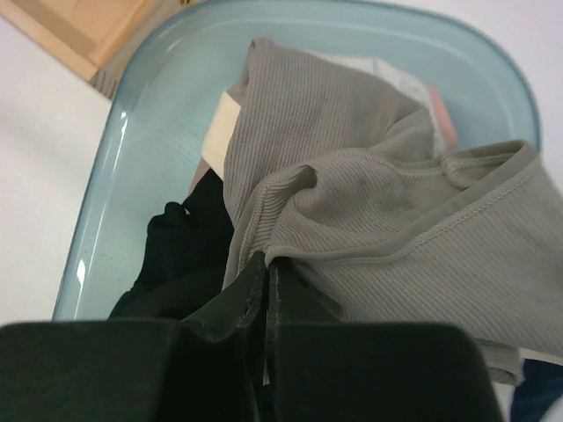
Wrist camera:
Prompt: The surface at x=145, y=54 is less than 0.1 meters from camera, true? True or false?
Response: False.

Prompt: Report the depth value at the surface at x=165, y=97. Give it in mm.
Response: About 242 millimeters.

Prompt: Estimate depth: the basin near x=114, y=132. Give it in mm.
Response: About 216 millimeters.

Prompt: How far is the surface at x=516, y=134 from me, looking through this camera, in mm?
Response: About 194 millimeters.

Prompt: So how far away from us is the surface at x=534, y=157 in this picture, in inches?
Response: About 5.5 inches.

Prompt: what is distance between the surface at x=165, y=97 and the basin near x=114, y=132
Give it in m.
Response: About 0.046 meters.

